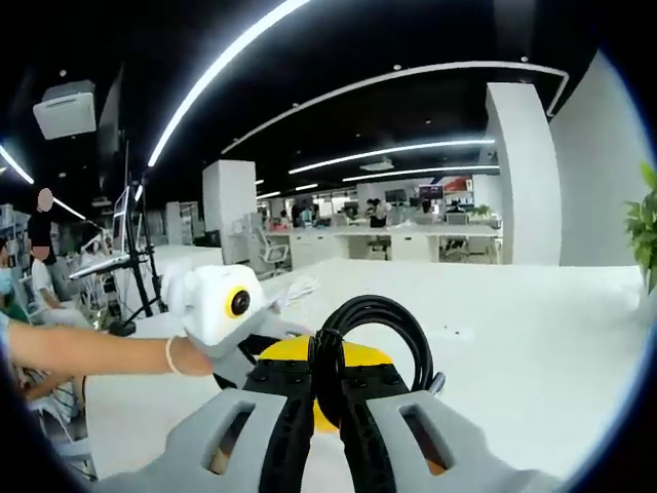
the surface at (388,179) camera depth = 5017 millimeters.
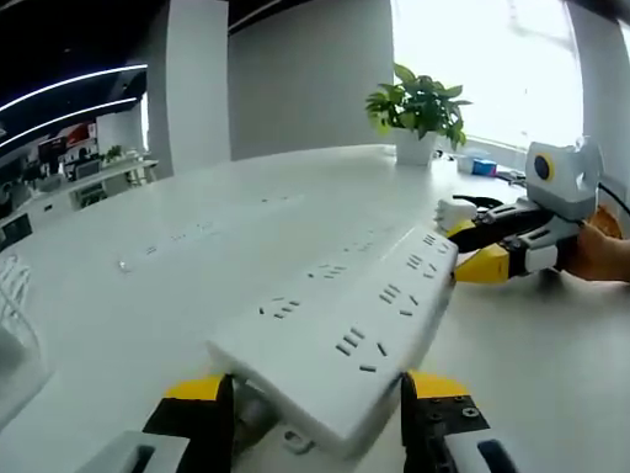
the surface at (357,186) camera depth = 507 millimeters.
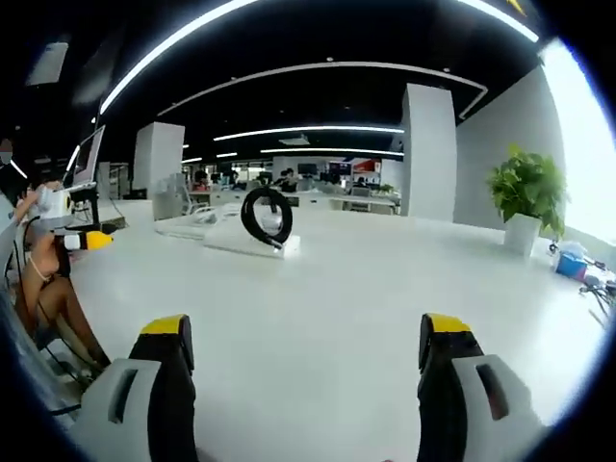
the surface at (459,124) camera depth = 2595 millimeters.
